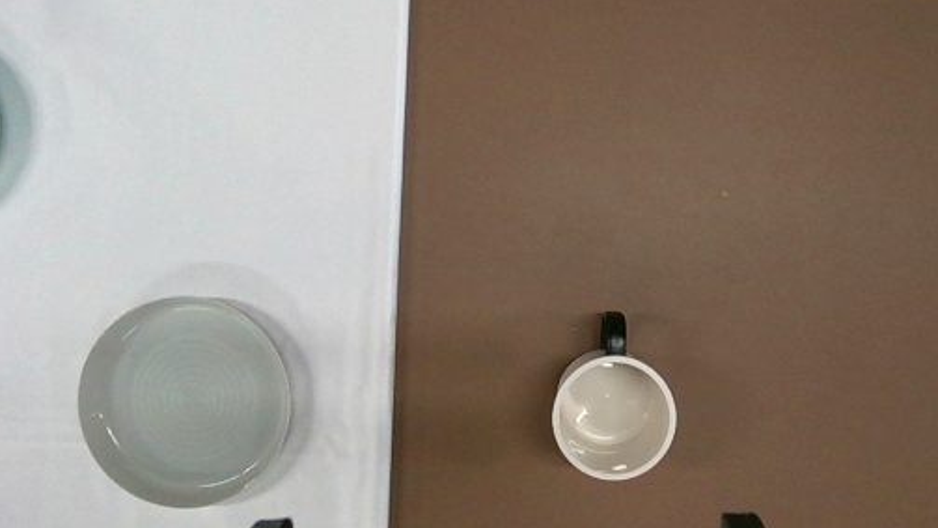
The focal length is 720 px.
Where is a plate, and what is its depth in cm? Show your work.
Position in the image: (185, 389)
Edges: (79, 402), (289, 402)
Size in pixels = 289 − 79 = 210 px
Actual size ≈ 18.5 cm
Distance = focal length × actual size ÷ size in pixels = 720 × 18.5 ÷ 210 = 63.4 cm
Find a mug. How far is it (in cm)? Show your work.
Position in the image: (616, 407)
Edges: (577, 359), (647, 469)
Size in pixels = √((647 − 577)² + (469 − 359)²) = 130 px
Actual size ≈ 10.7 cm
Distance = focal length × actual size ÷ size in pixels = 720 × 10.7 ÷ 130 = 59.3 cm
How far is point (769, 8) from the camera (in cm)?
62.6
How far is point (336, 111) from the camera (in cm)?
63.0
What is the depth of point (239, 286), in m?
0.632
